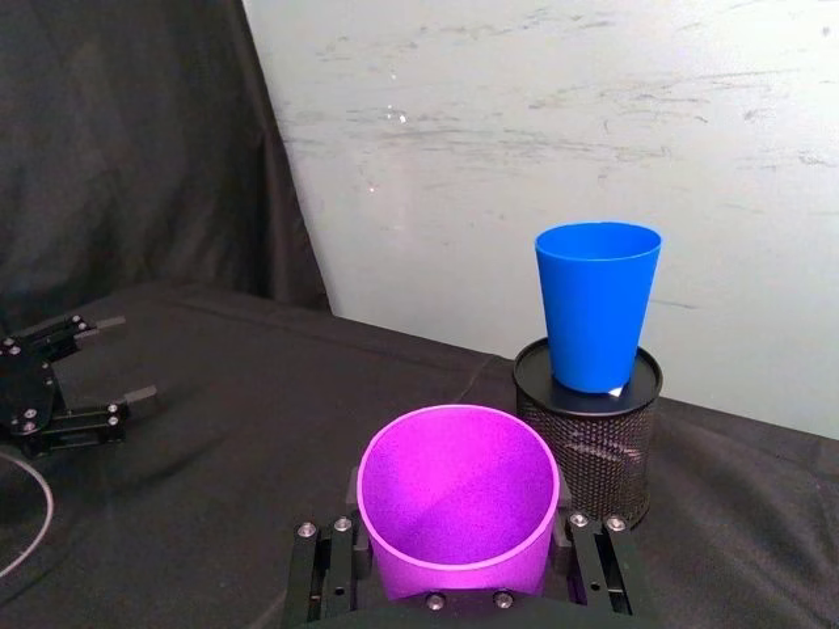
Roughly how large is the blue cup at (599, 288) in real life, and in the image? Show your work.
True span ≈ 9.7 cm
Endpoints: (599, 223), (599, 392)
Span in the image = 392 - 223 = 169 px
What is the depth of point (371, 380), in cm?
49.5
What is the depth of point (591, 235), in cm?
29.8
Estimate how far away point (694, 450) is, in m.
0.36
